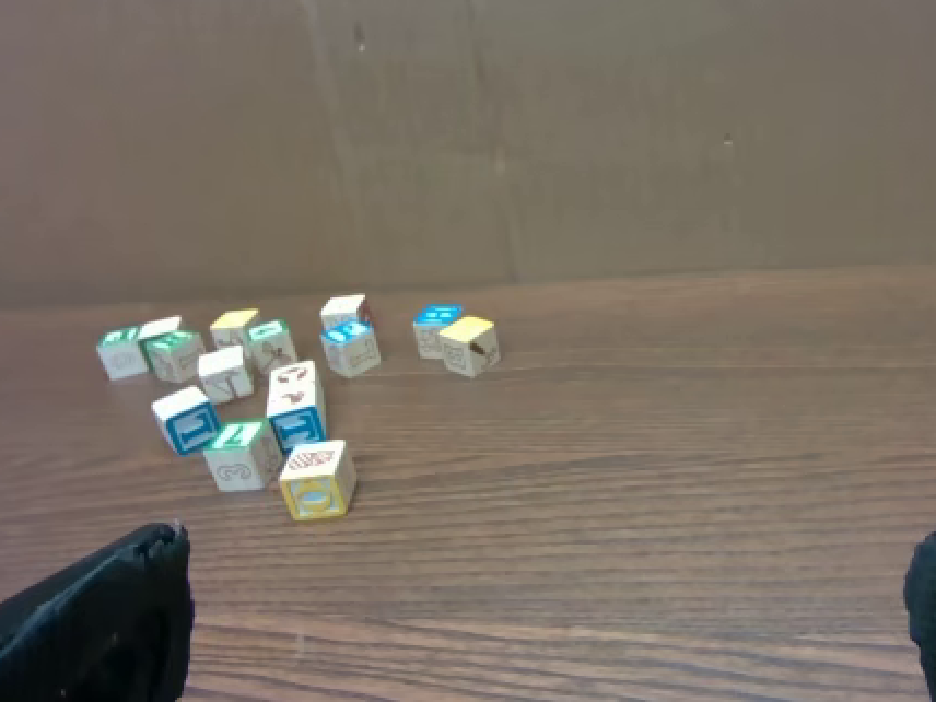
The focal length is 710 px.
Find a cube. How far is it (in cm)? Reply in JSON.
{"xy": [471, 337], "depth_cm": 50.1}
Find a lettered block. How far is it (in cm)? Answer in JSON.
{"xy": [348, 342], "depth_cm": 52.2}
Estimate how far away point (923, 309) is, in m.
0.517
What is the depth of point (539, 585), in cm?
32.9
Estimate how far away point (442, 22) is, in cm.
56.5
